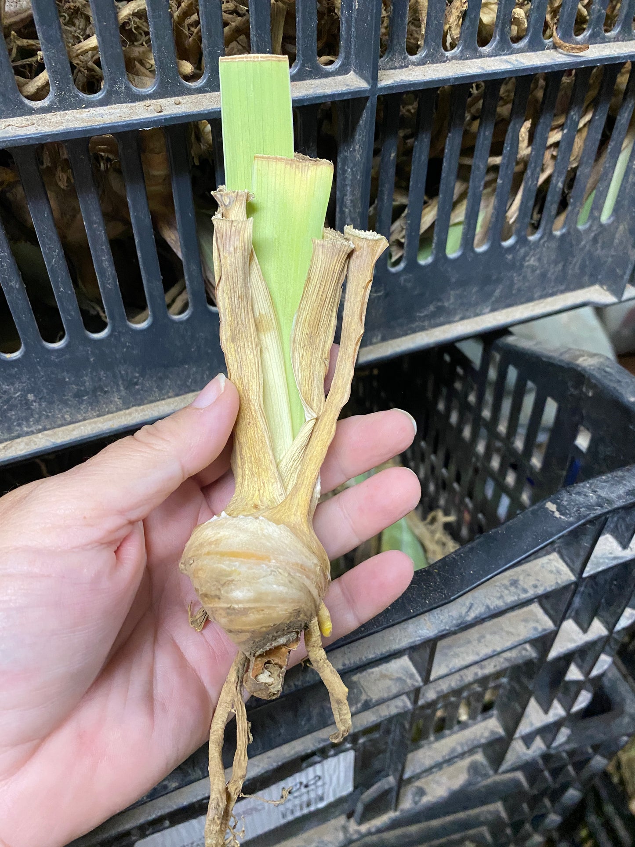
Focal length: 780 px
Query: width of the root located at (328, 681) in centimeters?
Result: Looks like 0.5 cm.
Query: width of the green leaf located at (287, 240) in centimeters?
Result: Looks like 2.2 cm.
Query: I'm curious how long the root located at (328, 681) is. (in centimeters)
Result: I'd say 3.6 cm.
Query: wondering how long the dried leaf sheath located at (337, 392) is
(in centimeters)
Result: I'd say 10.6 cm.
